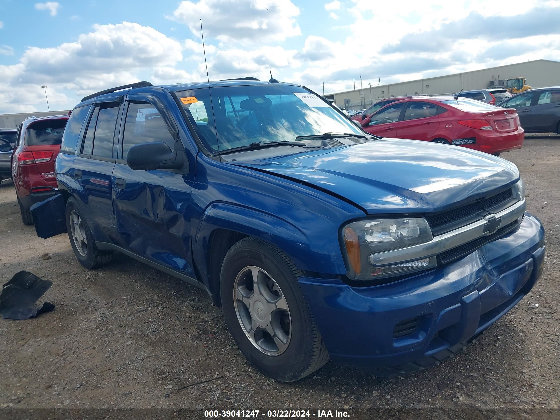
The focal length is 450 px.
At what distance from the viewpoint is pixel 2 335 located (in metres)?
3.55

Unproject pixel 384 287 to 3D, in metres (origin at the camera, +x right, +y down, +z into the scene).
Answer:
(0.49, 0.37, 2.11)

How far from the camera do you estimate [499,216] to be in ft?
8.27

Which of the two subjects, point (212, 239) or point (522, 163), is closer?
point (212, 239)

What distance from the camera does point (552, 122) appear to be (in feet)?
43.3

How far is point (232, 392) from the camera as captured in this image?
256 centimetres

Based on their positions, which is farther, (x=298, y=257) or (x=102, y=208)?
(x=102, y=208)

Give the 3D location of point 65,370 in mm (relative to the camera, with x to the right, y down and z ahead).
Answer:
(-1421, 1065, 2959)

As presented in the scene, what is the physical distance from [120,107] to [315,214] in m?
2.51

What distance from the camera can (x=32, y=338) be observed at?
347cm

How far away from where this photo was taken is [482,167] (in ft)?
9.03

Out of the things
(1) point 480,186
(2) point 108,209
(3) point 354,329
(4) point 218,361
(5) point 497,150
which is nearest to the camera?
(3) point 354,329

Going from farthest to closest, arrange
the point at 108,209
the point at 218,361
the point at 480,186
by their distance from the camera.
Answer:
the point at 108,209 > the point at 218,361 > the point at 480,186

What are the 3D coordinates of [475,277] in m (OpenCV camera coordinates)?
(0.98, 0.34, 2.23)

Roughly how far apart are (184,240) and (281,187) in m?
1.00

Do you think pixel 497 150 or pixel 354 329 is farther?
pixel 497 150

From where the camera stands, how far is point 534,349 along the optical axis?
2754 millimetres

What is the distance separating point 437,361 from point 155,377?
1683 mm

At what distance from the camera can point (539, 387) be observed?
2398mm

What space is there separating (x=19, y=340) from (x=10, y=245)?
142 inches

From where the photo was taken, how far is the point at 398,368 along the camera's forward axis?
2.20m

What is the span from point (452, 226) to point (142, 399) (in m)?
1.98

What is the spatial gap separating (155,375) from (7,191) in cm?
1225
